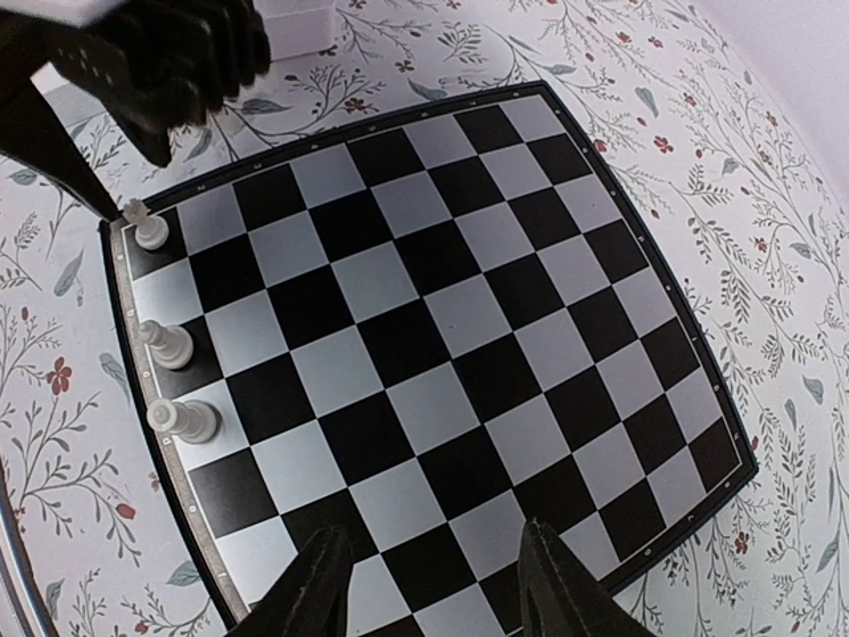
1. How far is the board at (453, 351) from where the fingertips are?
113mm
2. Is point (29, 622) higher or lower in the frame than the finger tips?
Lower
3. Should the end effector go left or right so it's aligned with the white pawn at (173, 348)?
Left
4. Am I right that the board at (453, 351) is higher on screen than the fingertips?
Yes
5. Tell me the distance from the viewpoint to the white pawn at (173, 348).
171mm
